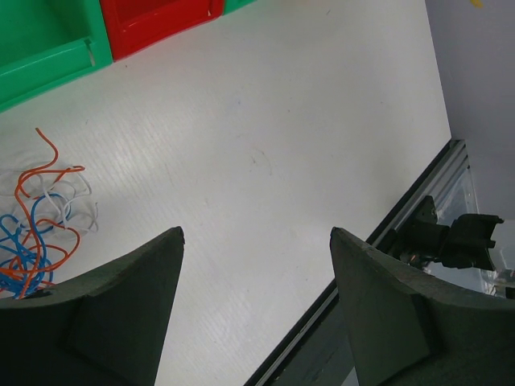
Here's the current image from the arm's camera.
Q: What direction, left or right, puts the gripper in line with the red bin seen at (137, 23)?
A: Left
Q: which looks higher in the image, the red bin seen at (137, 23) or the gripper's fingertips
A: The red bin seen at (137, 23)
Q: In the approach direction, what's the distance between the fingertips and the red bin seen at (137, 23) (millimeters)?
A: Roughly 179 millimeters
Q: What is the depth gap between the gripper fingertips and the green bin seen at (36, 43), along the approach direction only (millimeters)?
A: Roughly 163 millimeters
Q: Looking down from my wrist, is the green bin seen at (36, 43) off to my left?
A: Yep
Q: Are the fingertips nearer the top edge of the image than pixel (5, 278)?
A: Yep
